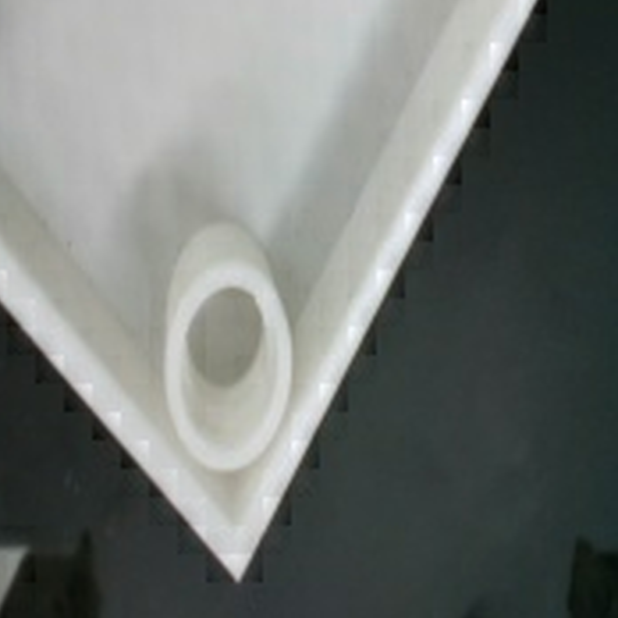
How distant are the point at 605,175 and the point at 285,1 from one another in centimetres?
12.0

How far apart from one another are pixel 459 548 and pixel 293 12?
0.412 ft

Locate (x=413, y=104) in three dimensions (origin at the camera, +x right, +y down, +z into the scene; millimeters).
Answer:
(31, -34, 166)

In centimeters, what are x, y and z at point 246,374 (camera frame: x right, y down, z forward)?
(-1.9, 1.1, 16.7)

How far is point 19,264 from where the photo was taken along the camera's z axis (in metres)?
0.127

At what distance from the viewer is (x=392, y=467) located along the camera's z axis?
19.6cm

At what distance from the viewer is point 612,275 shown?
0.208 metres

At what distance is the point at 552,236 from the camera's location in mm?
198

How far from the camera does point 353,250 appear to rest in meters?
0.161

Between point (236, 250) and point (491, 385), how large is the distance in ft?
0.338

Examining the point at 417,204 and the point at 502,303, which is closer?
the point at 417,204

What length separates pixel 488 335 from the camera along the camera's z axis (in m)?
0.198

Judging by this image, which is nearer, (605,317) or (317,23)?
(317,23)

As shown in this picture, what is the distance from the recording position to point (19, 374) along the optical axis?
0.520 feet

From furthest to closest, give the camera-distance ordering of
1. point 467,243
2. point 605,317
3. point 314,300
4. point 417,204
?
point 605,317, point 467,243, point 314,300, point 417,204

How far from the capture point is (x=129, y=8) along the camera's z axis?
0.149 metres

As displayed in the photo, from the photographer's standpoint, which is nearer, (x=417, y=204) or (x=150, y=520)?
(x=417, y=204)

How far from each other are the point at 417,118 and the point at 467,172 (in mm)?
35

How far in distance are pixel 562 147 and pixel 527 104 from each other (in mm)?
17

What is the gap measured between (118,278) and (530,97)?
13.5 cm

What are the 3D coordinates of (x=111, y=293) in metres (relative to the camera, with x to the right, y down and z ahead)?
(-0.057, -0.003, 0.160)

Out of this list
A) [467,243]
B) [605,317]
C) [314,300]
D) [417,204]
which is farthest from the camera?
[605,317]

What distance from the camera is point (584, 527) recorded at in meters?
0.225
